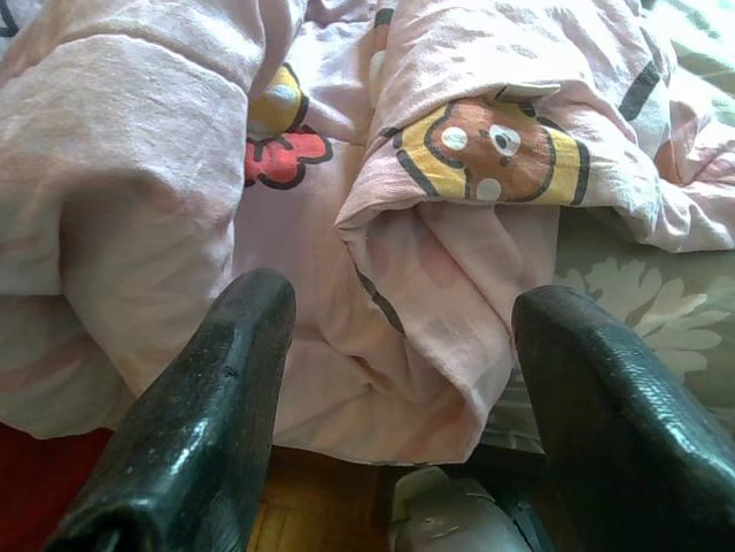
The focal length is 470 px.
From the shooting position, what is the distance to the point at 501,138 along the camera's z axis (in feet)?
0.559

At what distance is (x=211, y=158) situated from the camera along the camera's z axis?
16.6cm

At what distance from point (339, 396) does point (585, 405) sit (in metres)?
0.205

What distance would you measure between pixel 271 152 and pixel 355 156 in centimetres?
4.5

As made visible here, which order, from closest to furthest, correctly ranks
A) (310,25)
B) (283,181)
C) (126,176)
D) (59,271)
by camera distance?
(126,176), (59,271), (283,181), (310,25)

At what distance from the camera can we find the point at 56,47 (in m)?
0.143

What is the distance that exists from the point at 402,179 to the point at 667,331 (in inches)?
7.05

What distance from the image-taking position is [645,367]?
0.064 meters

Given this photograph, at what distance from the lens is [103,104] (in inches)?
5.39

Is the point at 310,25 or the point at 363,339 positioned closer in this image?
the point at 363,339

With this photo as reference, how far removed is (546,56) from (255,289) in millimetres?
175

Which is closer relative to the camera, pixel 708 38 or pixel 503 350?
pixel 503 350

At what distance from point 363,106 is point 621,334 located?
0.695ft

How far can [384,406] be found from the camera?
26.9cm

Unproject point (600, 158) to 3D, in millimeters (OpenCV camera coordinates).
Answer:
(94, -46, 180)

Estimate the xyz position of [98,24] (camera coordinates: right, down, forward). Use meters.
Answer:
(-0.081, -0.077, 0.141)

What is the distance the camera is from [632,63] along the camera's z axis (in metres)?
0.243

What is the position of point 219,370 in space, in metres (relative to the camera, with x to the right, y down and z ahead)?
(-0.020, 0.014, 0.064)

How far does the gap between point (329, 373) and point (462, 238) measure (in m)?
0.115

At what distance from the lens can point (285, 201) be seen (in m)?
0.238

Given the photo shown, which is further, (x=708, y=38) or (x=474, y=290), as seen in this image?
(x=708, y=38)

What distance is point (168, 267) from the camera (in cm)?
17.3

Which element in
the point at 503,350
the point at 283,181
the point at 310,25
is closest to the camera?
the point at 503,350
